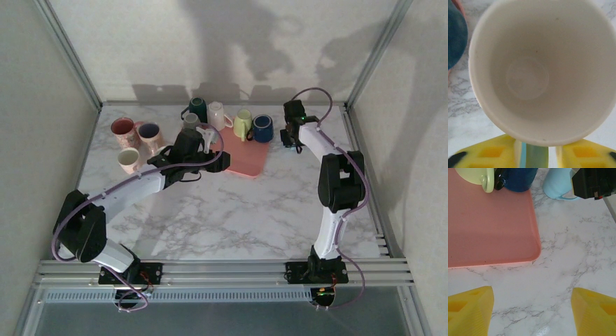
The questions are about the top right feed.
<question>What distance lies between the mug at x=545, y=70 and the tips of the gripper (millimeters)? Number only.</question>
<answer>81</answer>
